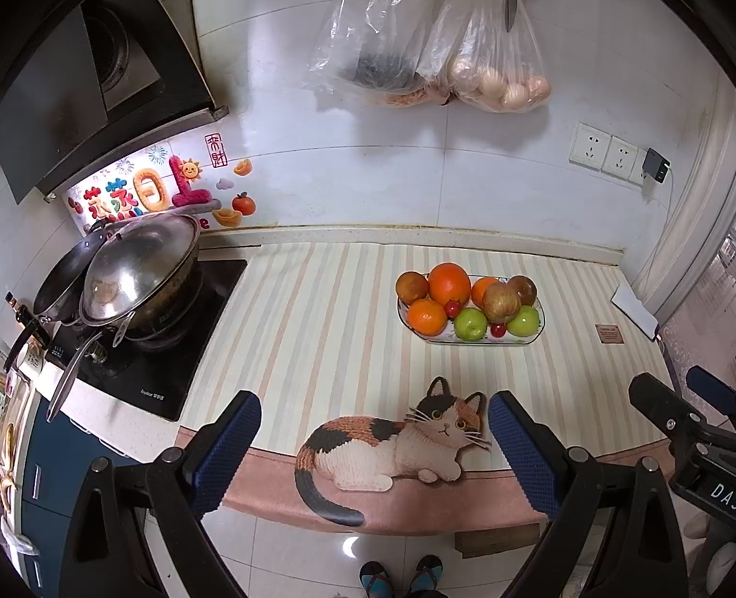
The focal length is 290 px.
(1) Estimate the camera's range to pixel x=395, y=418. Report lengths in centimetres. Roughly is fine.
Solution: ~40 cm.
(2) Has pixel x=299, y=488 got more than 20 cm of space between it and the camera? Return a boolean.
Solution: True
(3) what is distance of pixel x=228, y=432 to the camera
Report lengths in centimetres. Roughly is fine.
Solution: ~8 cm.
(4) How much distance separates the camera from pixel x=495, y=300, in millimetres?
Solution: ~425 mm.
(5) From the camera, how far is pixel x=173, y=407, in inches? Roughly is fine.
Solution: ~16 in.
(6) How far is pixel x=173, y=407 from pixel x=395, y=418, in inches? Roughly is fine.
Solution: ~15 in.
